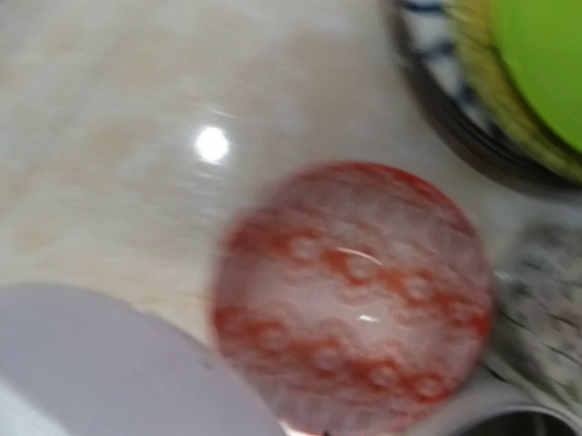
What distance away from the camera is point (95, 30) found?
251mm

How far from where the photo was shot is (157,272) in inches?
9.66

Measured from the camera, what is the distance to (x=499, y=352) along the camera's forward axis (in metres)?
0.224

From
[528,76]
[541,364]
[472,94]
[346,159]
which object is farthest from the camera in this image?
[346,159]

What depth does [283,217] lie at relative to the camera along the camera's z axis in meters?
0.211

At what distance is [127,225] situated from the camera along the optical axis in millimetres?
247

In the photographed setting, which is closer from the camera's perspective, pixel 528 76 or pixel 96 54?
pixel 528 76

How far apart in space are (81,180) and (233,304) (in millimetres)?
120

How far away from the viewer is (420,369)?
0.199 meters

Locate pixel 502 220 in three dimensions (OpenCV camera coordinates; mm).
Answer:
(115, 1, 234)

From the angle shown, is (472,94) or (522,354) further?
(472,94)

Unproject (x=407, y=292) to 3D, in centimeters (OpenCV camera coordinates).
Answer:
(5.9, 3.7, 22.2)

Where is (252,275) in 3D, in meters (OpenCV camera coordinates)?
(-0.016, 0.027, 0.215)

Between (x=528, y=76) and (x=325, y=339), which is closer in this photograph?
(x=528, y=76)

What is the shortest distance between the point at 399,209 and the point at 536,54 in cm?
9.7

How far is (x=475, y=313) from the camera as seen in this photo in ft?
0.605

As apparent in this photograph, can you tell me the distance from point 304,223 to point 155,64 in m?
0.124

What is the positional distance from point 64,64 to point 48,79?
0.043ft

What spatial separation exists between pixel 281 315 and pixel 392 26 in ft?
0.541

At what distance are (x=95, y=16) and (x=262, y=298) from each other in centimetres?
19.1

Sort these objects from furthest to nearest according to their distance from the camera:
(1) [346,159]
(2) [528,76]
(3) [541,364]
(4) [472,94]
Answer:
(1) [346,159], (4) [472,94], (2) [528,76], (3) [541,364]

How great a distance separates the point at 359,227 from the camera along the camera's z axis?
224mm

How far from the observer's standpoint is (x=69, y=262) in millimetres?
249
